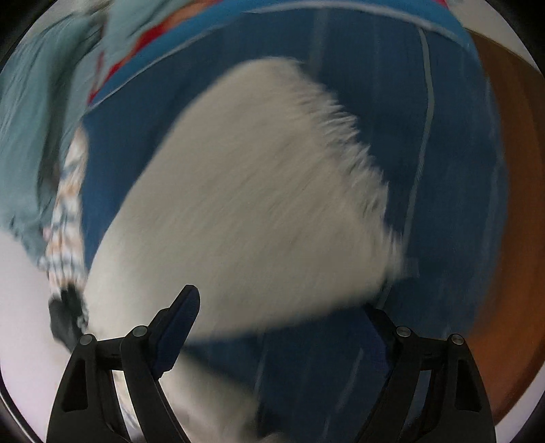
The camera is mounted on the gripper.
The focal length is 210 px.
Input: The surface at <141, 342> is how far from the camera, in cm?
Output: 5.8 cm.
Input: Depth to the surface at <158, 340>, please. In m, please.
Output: 0.061 m.
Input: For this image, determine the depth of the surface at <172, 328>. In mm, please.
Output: I'd estimate 73 mm.
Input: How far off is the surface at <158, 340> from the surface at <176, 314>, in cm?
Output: It comes to 1.9 cm.
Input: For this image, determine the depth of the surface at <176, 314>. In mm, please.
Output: It's roughly 80 mm from the lens.
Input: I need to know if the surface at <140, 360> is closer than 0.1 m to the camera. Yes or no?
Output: Yes
